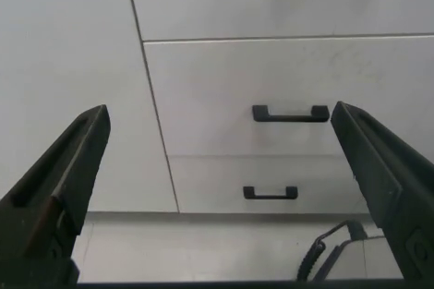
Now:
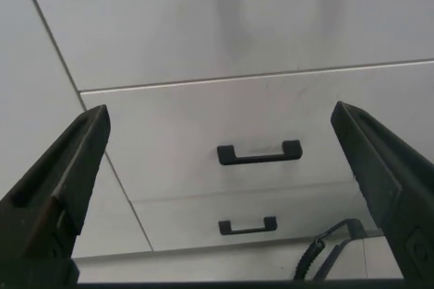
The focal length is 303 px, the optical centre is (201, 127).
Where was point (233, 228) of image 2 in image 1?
[256, 193]
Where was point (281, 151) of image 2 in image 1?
[310, 114]
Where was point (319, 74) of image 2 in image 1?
[351, 40]
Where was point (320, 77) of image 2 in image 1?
[352, 43]
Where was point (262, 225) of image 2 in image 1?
[284, 193]
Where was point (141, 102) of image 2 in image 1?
[193, 55]
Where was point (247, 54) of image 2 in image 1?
[290, 17]
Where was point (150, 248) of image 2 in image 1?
[177, 209]
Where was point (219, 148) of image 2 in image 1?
[254, 107]
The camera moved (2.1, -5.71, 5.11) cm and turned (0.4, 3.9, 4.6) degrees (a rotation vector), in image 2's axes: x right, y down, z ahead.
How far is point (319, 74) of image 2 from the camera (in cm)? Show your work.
Same point in image 1: (351, 40)
Lens distortion: small
With the camera's turn undone = (351, 40) rotated by (-0.4, -3.9, -4.6) degrees = (319, 34)
Parallax in y = 34 - 74 = -40 px
Pixels from centre = 34 - 127 = -93 px
Depth = (focal length · move down - pixels from centre · move ahead) / parallax = (303 · (-5.71) - (-93) · 5.11) / (-40) = (-1730.13 - (-475.23)) / (-40) = -1254.9 / (-40) = 31.4 cm
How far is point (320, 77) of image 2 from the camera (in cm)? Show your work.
Same point in image 1: (352, 43)
Lens distortion: small
With the camera's turn undone = (352, 43) rotated by (-0.4, -3.9, -4.6) degrees = (320, 37)
Parallax in y = 37 - 77 = -40 px
Pixels from centre = 37 - 127 = -90 px
Depth = (focal length · move down - pixels from centre · move ahead) / parallax = (303 · (-5.71) - (-90) · 5.11) / (-40) = (-1730.13 - (-459.9)) / (-40) = -1270.23 / (-40) = 31.8 cm
